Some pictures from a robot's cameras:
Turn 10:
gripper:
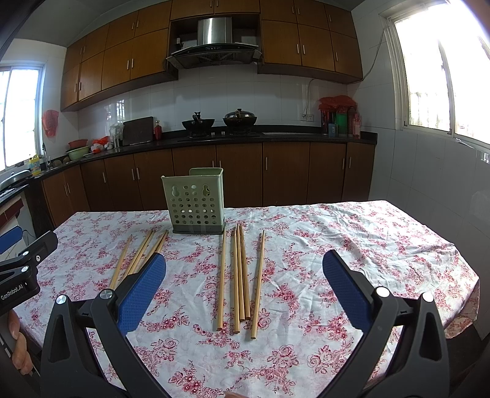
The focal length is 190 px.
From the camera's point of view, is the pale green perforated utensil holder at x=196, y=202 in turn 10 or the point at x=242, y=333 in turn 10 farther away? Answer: pale green perforated utensil holder at x=196, y=202 in turn 10
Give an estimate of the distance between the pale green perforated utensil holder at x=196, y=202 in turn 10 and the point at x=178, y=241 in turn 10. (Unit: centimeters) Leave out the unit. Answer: 10.2
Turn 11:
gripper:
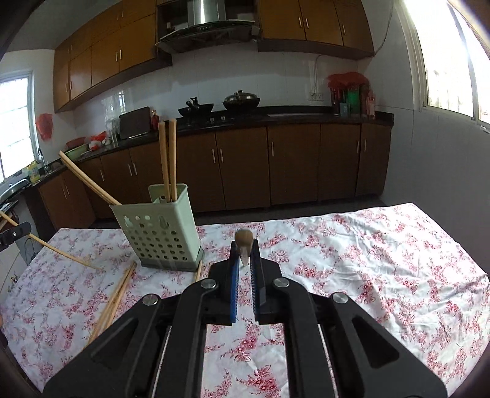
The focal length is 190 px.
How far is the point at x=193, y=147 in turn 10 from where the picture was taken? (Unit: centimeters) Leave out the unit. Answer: 147.9
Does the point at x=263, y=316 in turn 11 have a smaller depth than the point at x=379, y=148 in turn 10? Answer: yes
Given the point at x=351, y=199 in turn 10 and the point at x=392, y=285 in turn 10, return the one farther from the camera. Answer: point at x=351, y=199 in turn 10
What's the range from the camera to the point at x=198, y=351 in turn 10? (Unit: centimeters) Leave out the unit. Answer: 17.1
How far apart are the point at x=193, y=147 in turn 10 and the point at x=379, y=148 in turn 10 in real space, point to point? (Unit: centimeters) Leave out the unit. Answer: 176.4
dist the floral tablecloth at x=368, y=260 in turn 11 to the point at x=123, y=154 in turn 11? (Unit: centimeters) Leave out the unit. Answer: 173.4
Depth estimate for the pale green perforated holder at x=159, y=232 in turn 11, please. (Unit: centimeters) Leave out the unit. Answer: 27.3
